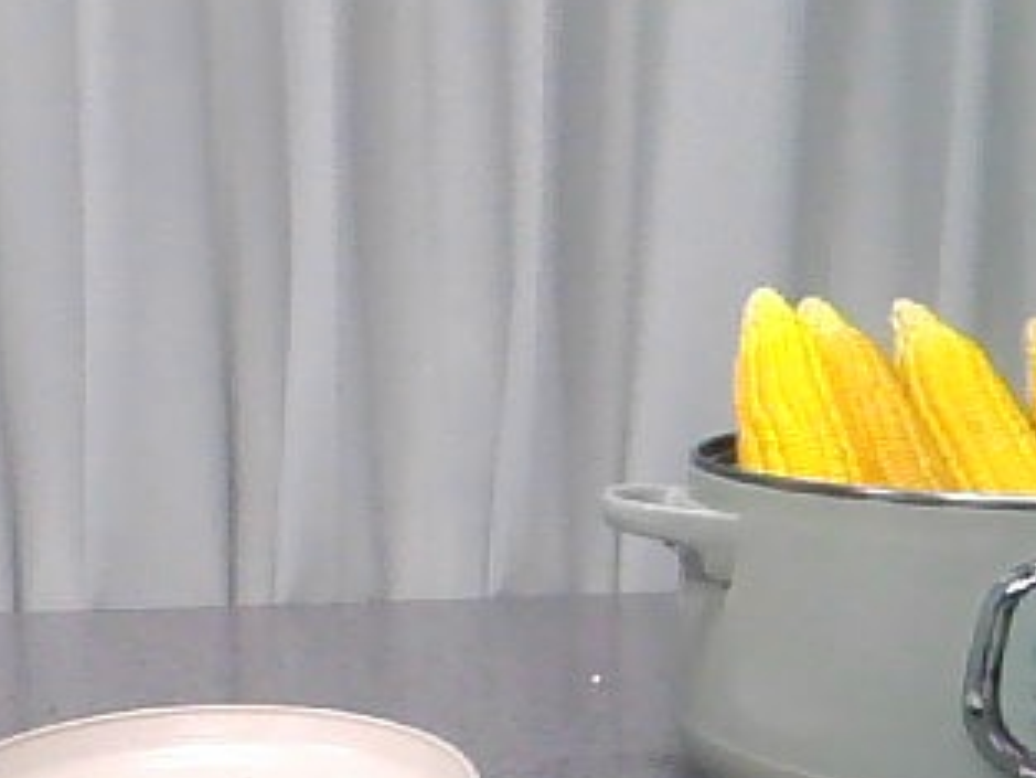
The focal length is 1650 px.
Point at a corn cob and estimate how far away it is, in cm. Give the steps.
Location: (964, 405)
Edge pixels: (928, 427), (1005, 382)
Size in the image = √((1005 - 928)² + (427 - 382)²) = 89 px
Physical size ≈ 3.7 cm
Distance = focal length · physical size / size in the image = 1650 · 3.7 / 89 = 68.6 cm
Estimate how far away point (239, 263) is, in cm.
97.4
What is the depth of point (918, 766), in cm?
52.0
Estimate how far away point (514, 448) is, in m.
0.992
